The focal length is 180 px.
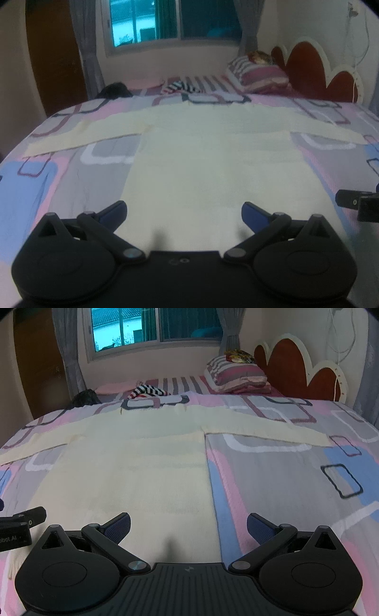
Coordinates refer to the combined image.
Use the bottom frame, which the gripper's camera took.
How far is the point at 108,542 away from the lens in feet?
0.236

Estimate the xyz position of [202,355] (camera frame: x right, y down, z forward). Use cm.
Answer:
(14.5, -137.5, 175.7)

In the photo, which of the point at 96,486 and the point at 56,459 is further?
the point at 56,459

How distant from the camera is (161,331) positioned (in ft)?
5.073

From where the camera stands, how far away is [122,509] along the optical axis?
266 mm

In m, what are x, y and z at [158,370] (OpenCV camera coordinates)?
(-0.373, -1.196, 1.820)

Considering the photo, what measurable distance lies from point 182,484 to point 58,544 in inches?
9.60

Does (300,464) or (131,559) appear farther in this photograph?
(300,464)

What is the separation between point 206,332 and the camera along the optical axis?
5.281 feet

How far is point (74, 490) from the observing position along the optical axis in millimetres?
291

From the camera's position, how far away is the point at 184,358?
1.764 meters

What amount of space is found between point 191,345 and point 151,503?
81.69 inches

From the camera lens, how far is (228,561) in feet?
0.680

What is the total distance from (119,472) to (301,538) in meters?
0.322

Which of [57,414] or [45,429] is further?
[57,414]

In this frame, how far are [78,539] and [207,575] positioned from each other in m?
0.069

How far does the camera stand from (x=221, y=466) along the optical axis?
1.116 feet
